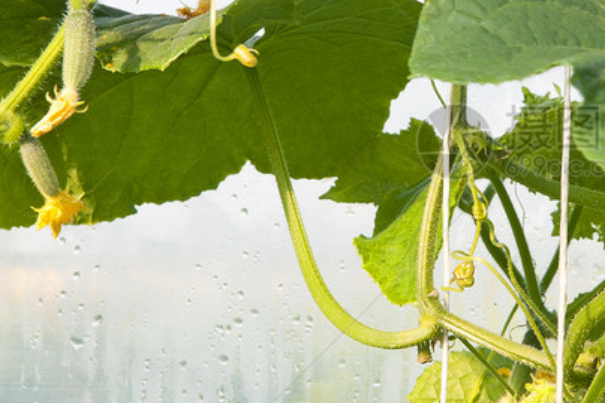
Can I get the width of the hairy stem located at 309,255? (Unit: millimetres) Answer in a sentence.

The true width of the hairy stem located at 309,255 is 9 mm.

